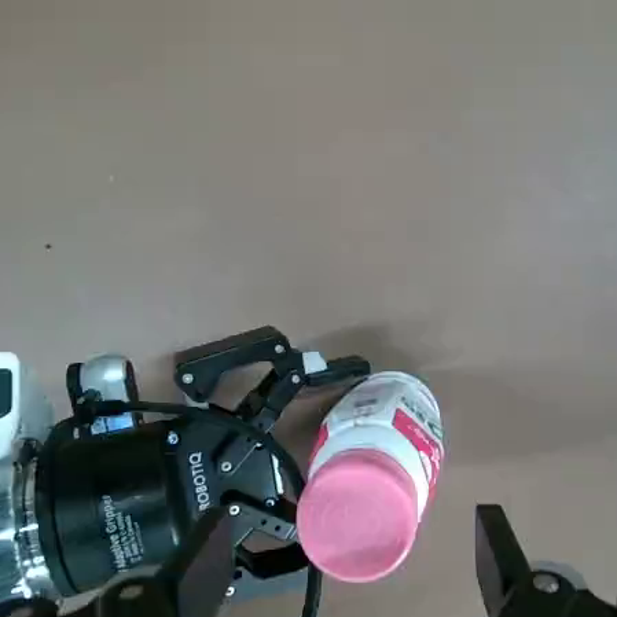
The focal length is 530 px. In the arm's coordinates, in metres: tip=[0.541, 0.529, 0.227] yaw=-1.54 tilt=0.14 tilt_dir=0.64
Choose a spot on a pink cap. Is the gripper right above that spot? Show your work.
Pink cap: at (359, 507)
Going straight down, the gripper lands at: (363, 505)
Offset right in the image ≈ -0.001 m
Offset up in the image ≈ -0.001 m
Image right, in the arm's axes = (cos(yaw), sin(yaw)) = (cos(-1.54), sin(-1.54)) = (0.031, -1.000)
Image up, in the arm's axes = (-sin(yaw), cos(yaw)) = (1.000, 0.031)
Move = offset right × image right + offset up × image up = -0.001 × (0.031, -1.000) + (-0.001) × (1.000, 0.031) = (-0.001, 0.001) m
Goal = tip + move = (0.541, 0.529) + (-0.001, 0.001) = (0.540, 0.530) m
Length of the move = √((-0.001)² + 0.001²) = 0.001 m
Lined up (within 0.02 m)? 0.001 < 0.02, so yes
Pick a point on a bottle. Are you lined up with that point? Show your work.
Bottle: at (377, 456)
Going straight down, the gripper lands at: (363, 505)
Offset right in the image ≈ 0.003 m
Offset up in the image ≈ 0.013 m
Image right, in the arm's axes = (cos(yaw), sin(yaw)) = (cos(-1.54), sin(-1.54)) = (0.031, -1.000)
Image up, in the arm's axes = (-sin(yaw), cos(yaw)) = (1.000, 0.031)
Move = offset right × image right + offset up × image up = 0.003 × (0.031, -1.000) + 0.013 × (1.000, 0.031) = (0.013, -0.003) m
Goal = tip + move = (0.541, 0.529) + (0.013, -0.003) = (0.554, 0.526) m
Length of the move = √(0.013² + (-0.003)²) = 0.013 m
Lined up (within 0.02 m)? 0.013 < 0.02, so yes
